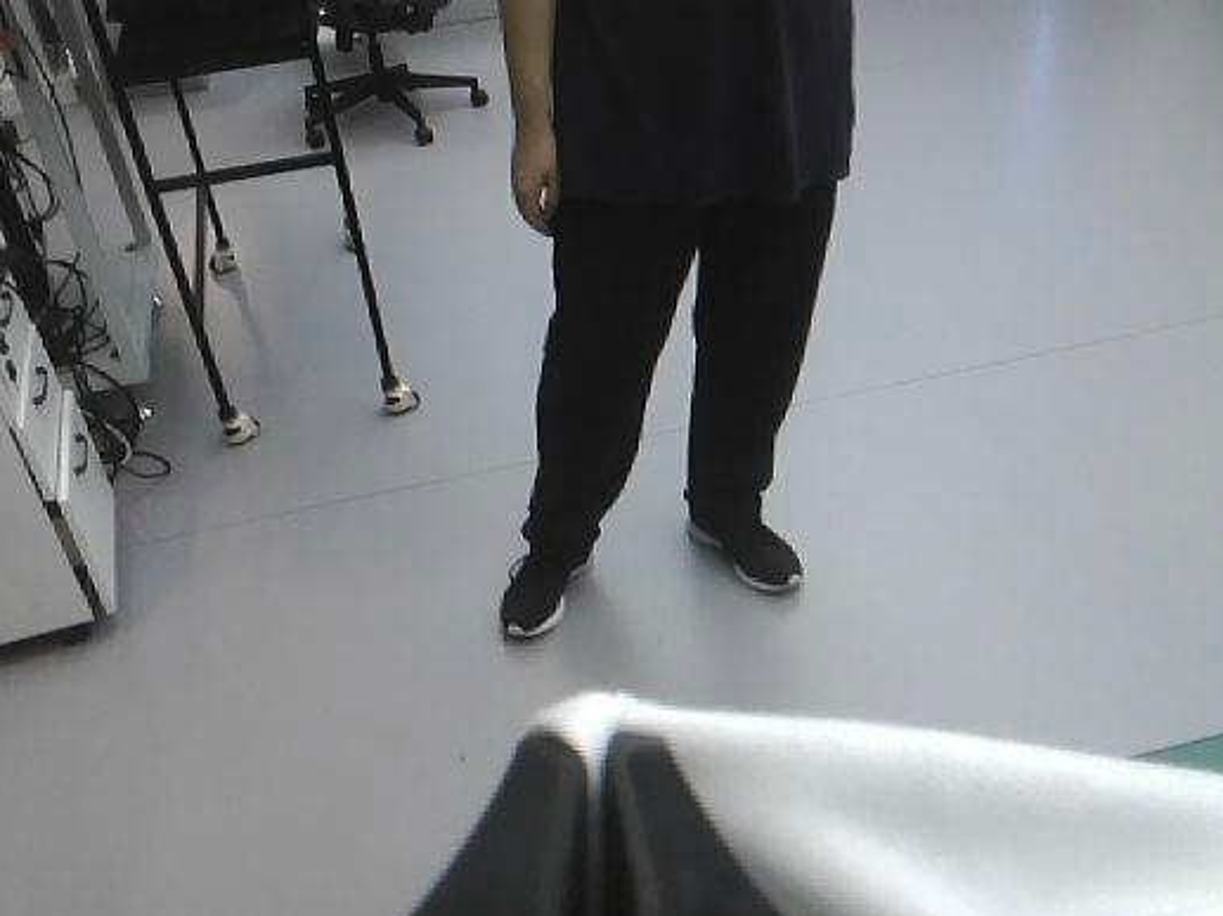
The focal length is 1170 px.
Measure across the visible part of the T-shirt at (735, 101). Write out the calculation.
Physical span ≈ 38.1 cm
Endpoints: (557, 101), (852, 101)
Span in pixels = 852 - 557 = 295 px
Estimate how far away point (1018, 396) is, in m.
2.365
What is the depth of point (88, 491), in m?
2.158
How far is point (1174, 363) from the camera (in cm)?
241.1
